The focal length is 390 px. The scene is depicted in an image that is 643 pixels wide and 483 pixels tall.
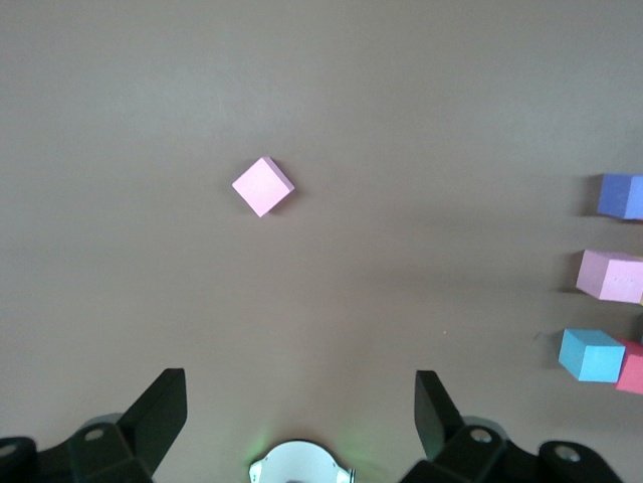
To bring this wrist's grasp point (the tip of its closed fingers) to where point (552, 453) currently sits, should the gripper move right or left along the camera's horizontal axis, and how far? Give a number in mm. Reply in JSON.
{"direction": "right", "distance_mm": 67}

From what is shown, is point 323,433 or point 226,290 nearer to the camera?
point 226,290

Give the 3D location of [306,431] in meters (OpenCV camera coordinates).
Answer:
(-0.033, 0.343, 0.719)

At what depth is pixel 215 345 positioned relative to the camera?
0.685 meters

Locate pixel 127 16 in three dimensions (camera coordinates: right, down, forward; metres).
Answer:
(-0.291, -0.337, 0.568)

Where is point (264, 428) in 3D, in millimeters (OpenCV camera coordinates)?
(-111, 338, 720)

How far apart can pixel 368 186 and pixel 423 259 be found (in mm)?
149

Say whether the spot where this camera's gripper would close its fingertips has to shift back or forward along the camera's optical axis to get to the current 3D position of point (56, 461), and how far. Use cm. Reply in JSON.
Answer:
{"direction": "back", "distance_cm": 6.2}

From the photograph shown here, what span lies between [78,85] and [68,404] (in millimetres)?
569

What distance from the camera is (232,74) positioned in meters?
0.581

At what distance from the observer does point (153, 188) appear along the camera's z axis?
2.050 feet

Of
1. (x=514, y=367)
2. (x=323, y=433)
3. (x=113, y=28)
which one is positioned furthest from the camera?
(x=323, y=433)

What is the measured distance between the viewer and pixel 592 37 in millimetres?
550

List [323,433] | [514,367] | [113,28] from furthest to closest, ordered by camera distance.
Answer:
[323,433]
[514,367]
[113,28]

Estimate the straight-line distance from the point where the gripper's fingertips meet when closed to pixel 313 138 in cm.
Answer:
48.9

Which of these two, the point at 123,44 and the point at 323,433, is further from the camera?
the point at 323,433

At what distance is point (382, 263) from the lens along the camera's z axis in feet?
2.094

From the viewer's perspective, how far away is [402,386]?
68.9 centimetres

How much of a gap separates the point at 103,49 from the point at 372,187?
1.492 feet

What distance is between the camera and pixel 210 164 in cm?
61.3

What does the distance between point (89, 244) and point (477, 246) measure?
64.2cm

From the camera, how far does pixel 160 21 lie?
0.567 m

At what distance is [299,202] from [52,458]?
0.534 m

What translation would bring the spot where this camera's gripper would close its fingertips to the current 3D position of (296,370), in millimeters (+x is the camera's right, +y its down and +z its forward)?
(-39, 159, 526)

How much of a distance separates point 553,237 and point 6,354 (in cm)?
97.4

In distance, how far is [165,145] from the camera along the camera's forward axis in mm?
608

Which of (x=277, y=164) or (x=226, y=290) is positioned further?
(x=226, y=290)
